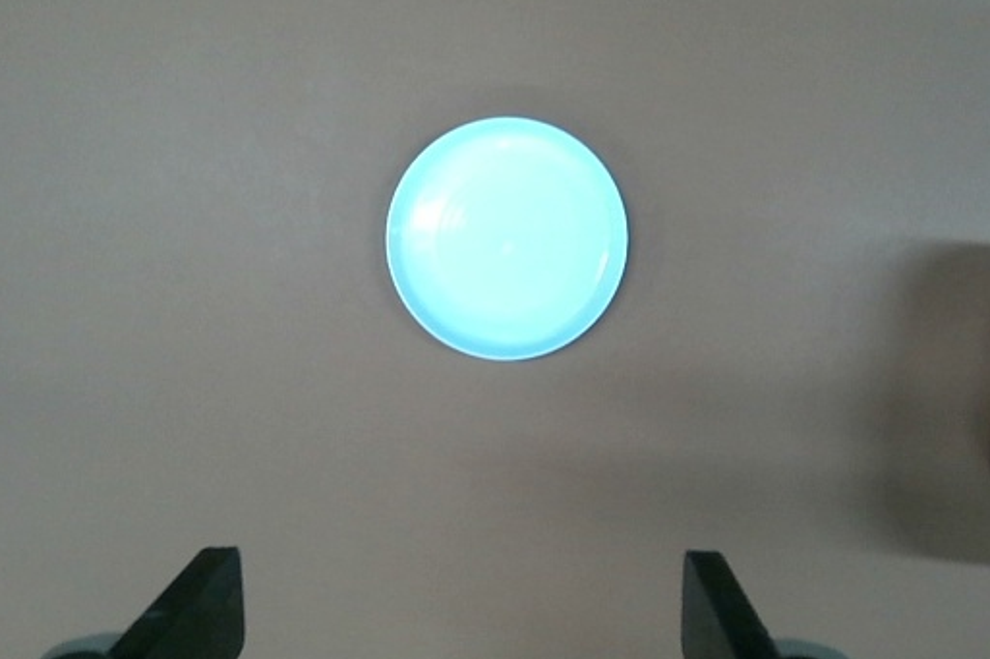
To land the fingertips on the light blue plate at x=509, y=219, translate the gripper 10 mm to the right, 95 mm up and 433 mm forward.
